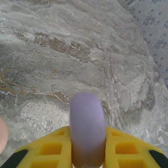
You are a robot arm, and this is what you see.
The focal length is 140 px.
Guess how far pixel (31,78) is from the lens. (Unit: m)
I'd estimate 0.191 m.
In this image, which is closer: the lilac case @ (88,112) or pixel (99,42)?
Closer: the lilac case @ (88,112)
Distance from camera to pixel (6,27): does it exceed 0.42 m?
No.
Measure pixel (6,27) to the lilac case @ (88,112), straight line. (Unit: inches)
roughly 7.4 in
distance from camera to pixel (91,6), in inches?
Roughly 14.5 in.
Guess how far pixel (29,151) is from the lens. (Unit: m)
Maybe 0.063 m.
